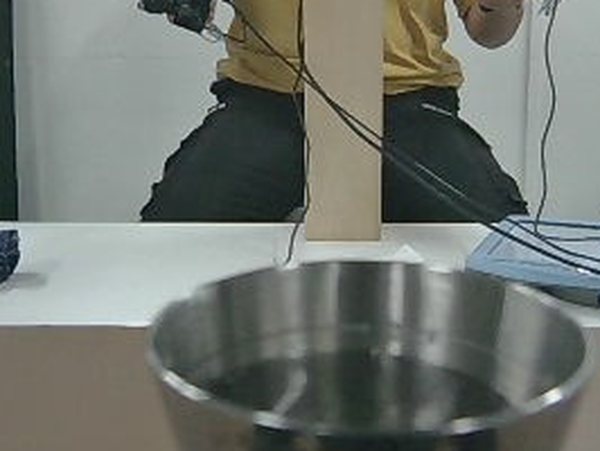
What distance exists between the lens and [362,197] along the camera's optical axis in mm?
1289

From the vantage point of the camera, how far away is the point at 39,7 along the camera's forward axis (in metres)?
2.479

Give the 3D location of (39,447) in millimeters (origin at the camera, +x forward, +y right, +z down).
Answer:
(525, -128, 109)

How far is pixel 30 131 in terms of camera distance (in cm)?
254.7

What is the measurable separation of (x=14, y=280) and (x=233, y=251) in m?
0.258

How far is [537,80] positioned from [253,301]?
2.473 meters

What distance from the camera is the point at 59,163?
257.1 cm

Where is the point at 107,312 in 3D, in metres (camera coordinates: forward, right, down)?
(1.044, -0.191, 0.085)

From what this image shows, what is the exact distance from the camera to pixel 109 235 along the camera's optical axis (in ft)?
4.339

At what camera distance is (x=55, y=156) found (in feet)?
8.418

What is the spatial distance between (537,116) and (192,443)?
8.263 feet

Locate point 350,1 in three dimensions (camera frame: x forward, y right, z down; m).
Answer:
(1.243, 0.061, -0.269)

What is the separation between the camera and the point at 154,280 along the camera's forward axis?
114.3cm

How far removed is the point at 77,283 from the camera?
44.63 inches

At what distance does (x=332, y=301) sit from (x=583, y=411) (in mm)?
405

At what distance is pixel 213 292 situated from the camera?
20.0cm
